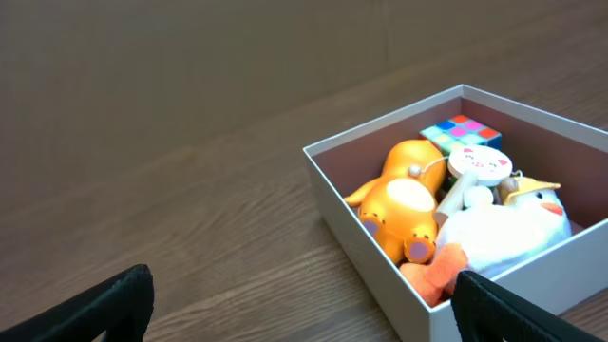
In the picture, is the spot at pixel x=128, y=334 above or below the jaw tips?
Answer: Below.
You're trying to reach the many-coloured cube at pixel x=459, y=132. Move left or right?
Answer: Right.
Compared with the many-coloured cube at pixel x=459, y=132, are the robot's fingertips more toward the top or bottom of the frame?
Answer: Bottom.
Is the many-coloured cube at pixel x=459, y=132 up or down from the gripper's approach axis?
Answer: Down.
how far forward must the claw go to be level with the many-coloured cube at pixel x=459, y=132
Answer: Roughly 0.234 m.
